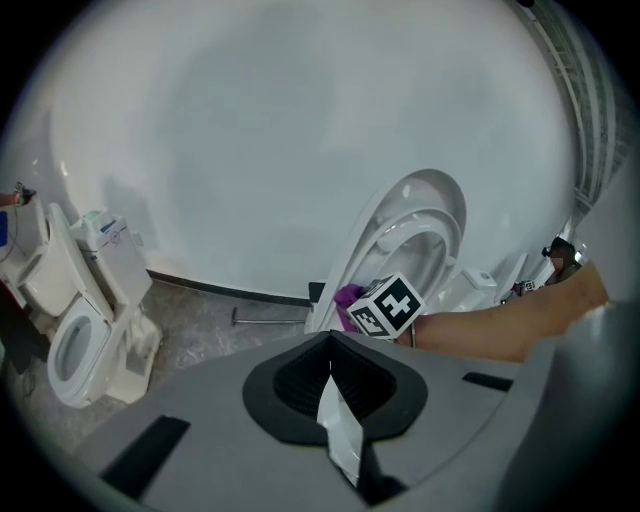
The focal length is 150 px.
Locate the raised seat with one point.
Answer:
(425, 233)

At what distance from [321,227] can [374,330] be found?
55.1 centimetres

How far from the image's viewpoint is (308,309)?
1.059m

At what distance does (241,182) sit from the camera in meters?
0.531

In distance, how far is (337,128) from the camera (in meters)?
0.441

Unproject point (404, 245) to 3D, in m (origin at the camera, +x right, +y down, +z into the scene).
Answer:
(0.221, -0.030, 0.396)

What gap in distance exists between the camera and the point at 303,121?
41.9cm

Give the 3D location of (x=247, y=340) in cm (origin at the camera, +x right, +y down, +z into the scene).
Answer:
(-46.0, 49.8, 77.2)

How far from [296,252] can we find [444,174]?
67.0cm

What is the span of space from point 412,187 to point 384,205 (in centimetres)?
8.8

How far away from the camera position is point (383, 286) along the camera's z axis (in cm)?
19.3

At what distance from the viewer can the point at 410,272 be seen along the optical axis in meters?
0.454

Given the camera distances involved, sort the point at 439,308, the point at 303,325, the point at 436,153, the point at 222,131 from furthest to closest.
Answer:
1. the point at 303,325
2. the point at 439,308
3. the point at 436,153
4. the point at 222,131

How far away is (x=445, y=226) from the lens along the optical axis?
32.5 centimetres

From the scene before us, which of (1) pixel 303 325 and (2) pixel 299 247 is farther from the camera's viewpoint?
(1) pixel 303 325

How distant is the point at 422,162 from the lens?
0.515m

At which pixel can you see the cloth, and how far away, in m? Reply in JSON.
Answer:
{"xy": [349, 297], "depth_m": 0.334}

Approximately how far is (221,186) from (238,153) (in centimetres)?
15.9

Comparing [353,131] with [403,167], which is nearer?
[353,131]
